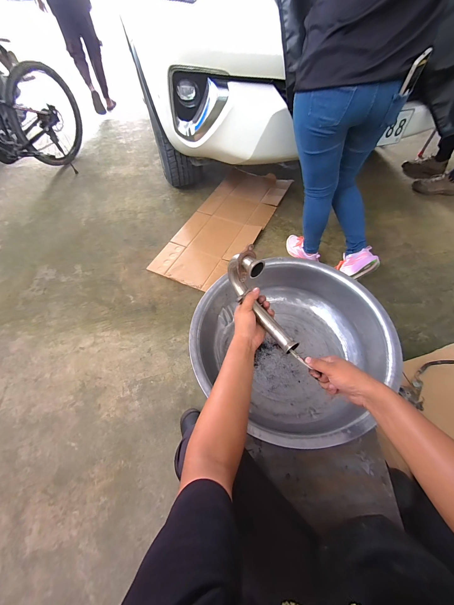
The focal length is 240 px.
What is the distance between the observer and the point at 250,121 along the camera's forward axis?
1010mm

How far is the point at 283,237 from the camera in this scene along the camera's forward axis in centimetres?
153.7

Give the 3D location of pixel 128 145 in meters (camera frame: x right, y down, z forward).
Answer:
(-0.923, -1.468, 2.278)

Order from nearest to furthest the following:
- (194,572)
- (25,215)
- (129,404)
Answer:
1. (194,572)
2. (129,404)
3. (25,215)

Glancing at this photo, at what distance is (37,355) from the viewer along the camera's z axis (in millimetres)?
1166

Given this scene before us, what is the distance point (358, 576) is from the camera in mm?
364

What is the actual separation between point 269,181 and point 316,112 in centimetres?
114.3

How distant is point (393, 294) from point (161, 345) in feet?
3.980

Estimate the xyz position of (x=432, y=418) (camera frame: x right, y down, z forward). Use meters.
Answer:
(1.015, 0.572, 1.201)

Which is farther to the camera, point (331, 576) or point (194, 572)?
point (331, 576)

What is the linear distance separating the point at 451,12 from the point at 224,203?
4.037 ft

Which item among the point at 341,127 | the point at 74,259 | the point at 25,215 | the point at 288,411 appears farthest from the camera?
the point at 25,215

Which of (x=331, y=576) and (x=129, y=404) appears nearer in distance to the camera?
(x=331, y=576)

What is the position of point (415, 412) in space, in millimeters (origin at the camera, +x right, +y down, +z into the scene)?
(299, 174, 386)

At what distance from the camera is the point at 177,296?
4.382 feet

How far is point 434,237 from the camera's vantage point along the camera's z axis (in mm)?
1534

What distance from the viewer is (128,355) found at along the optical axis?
1152mm

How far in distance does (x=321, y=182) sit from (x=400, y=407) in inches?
36.19

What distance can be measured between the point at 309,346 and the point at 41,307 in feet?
4.598

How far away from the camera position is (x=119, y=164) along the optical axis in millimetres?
2101

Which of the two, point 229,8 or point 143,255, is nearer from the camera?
point 229,8

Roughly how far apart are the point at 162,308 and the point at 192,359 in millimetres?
751

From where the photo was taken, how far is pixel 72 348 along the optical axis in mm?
1187
